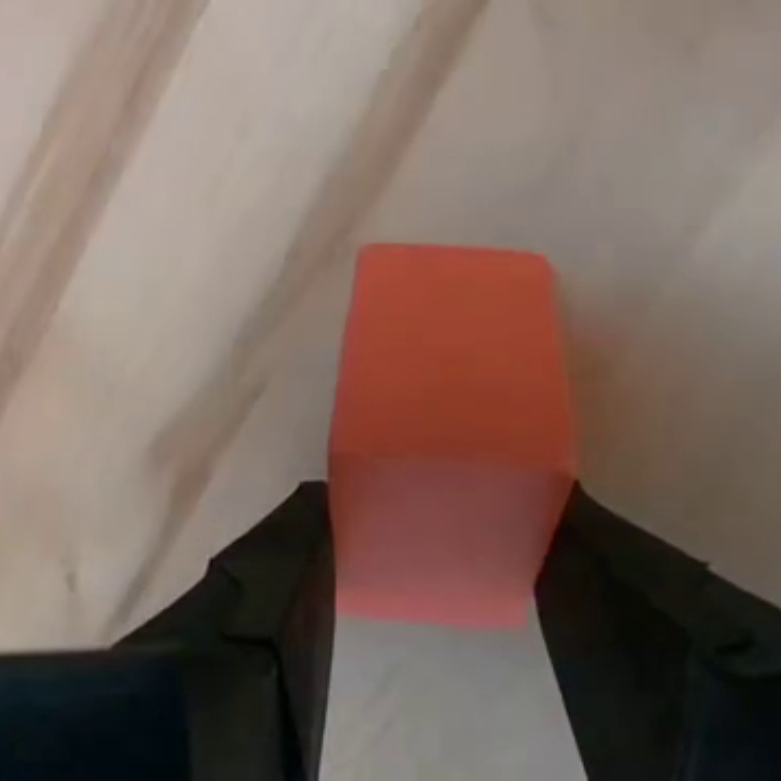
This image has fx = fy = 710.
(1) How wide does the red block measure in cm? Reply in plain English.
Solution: My estimate is 2.9 centimeters.
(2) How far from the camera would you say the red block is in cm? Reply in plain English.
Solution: Depth: 8.5 centimeters.
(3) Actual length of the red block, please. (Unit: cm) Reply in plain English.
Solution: I make the red block about 5.6 centimeters.
